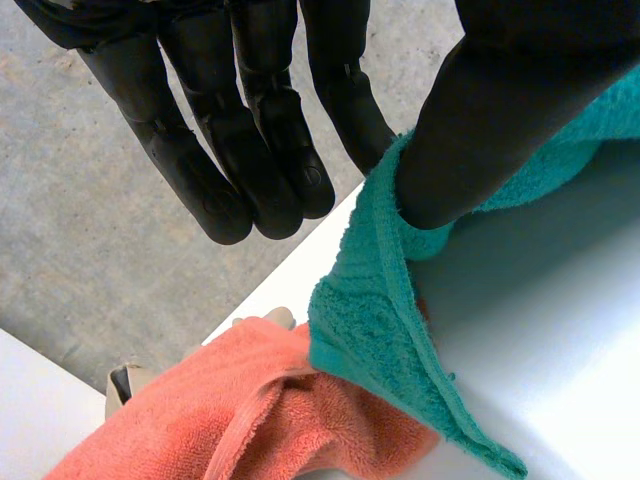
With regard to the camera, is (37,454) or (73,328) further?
(73,328)

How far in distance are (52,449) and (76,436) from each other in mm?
35

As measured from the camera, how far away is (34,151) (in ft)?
1.685

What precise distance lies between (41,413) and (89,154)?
34.4 centimetres

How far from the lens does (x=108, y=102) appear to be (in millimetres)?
534

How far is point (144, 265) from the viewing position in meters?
0.588

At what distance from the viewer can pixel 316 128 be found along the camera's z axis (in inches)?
25.20

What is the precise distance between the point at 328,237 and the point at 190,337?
0.906ft

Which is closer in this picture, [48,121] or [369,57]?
[48,121]

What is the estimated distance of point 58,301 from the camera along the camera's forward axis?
557 mm

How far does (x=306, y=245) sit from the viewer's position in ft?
2.093

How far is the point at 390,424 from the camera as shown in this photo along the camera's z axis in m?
0.234

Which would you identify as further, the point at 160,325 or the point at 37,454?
the point at 160,325

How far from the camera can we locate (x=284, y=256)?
2.157 feet

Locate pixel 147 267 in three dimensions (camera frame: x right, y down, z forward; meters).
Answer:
(-0.262, 0.036, 0.590)

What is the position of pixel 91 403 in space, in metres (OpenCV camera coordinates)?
(-0.330, 0.231, 0.560)

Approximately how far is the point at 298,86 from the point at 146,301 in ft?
1.346
